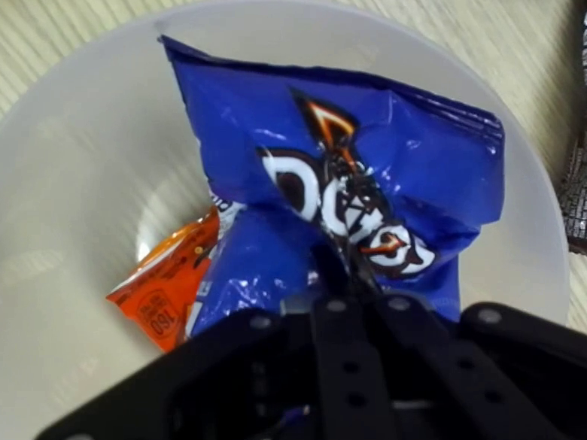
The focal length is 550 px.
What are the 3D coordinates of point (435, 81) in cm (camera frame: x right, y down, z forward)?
(4.3, -4.3, 17.6)

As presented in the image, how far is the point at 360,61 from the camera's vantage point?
0.18 meters

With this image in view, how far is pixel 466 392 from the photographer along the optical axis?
3.60 inches

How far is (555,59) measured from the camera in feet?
0.86

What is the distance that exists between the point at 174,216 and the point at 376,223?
0.408 ft

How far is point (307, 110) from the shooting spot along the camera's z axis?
144 mm

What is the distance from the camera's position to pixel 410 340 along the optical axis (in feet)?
0.36

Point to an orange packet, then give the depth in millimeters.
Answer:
(168, 288), 220 millimeters

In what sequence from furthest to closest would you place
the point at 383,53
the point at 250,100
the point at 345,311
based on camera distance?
1. the point at 383,53
2. the point at 250,100
3. the point at 345,311

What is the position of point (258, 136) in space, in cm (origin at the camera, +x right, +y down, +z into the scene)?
(-0.9, -2.2, 14.5)

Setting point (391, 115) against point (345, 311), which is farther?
point (391, 115)

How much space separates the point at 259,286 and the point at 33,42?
0.516 ft

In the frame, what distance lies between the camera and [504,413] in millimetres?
87

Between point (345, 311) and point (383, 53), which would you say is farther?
point (383, 53)

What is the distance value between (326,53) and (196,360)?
0.371 feet

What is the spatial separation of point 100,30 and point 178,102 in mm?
55

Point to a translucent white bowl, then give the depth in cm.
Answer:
(44,243), 20.6 cm

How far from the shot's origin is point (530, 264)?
194mm

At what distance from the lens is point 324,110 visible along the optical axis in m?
0.14
